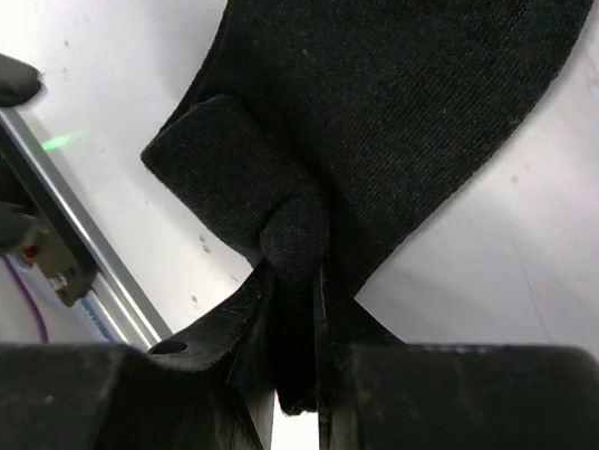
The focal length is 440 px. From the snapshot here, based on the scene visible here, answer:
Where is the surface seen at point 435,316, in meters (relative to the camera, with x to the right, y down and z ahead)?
(0.043, 0.029, 0.138)

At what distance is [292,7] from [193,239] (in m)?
0.122

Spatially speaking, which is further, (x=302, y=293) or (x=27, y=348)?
(x=302, y=293)

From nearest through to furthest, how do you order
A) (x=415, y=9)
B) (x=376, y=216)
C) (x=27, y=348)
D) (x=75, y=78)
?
(x=27, y=348) < (x=415, y=9) < (x=376, y=216) < (x=75, y=78)

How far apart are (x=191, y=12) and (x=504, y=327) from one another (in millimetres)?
144

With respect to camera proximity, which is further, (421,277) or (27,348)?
(421,277)

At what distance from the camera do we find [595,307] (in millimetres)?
106

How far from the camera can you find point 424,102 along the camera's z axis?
4.18 inches

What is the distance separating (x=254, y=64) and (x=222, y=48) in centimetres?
1.3

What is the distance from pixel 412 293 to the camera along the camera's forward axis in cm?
14.1

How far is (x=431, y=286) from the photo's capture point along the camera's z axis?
0.135m

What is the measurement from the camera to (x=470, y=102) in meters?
0.100

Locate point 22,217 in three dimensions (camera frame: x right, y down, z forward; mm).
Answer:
(-76, -2, 122)

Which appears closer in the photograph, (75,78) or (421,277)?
(421,277)

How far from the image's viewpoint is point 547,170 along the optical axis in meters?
0.101

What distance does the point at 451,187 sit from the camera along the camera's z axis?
4.45 inches

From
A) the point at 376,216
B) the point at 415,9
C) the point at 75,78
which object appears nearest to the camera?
the point at 415,9

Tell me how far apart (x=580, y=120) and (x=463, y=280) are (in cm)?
5.4

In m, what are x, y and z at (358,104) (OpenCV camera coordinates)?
(0.016, -0.033, 0.117)

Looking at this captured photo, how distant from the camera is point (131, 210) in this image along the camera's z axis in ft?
0.772

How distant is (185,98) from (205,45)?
0.072ft

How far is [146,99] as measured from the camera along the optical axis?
18.8 centimetres
